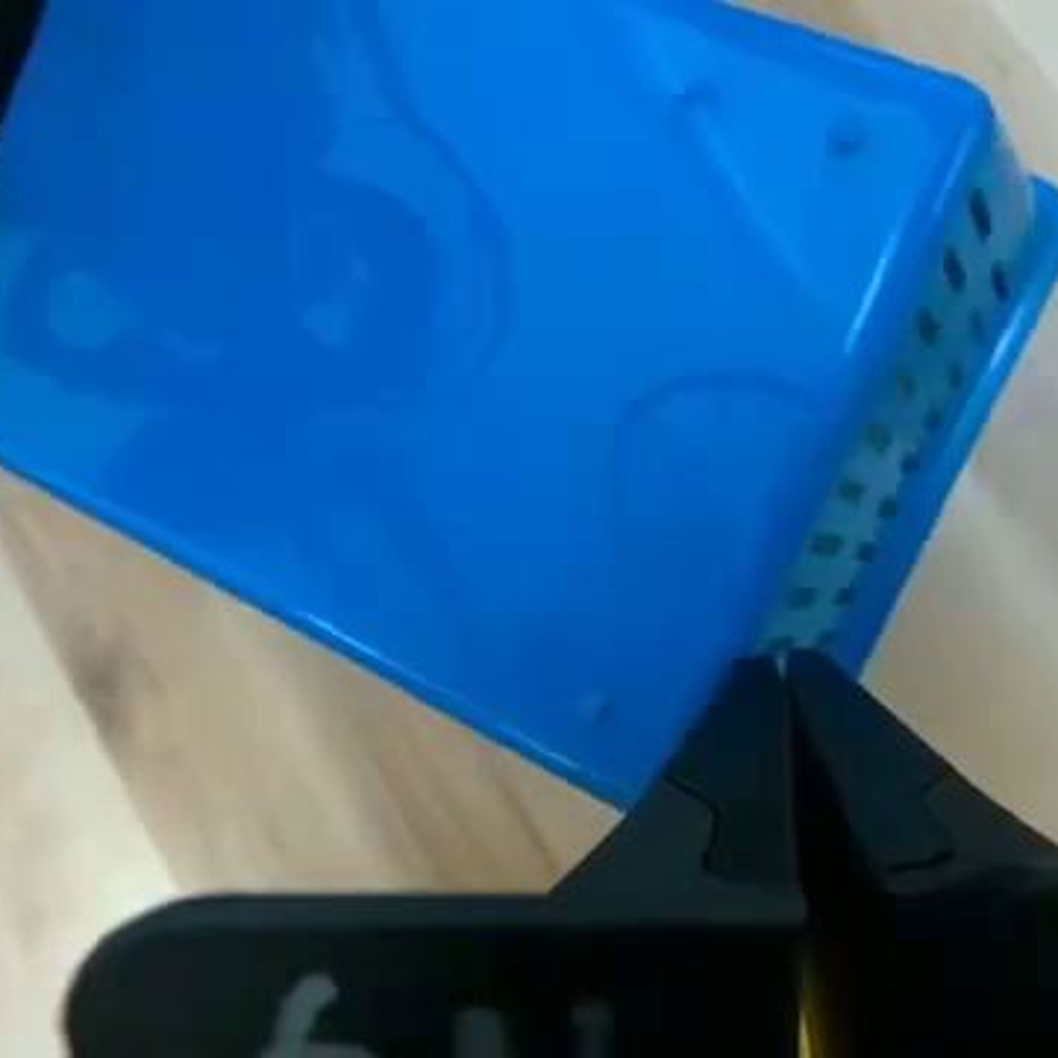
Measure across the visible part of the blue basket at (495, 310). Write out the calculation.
True span ≈ 13.8 cm
Opposite edges: (27, 61), (937, 516)
Span in the image = √((937 - 27)² + (516 - 61)²) = 1017 px
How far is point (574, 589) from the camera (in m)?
0.11
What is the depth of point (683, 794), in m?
0.07
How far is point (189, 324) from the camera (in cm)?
11.9
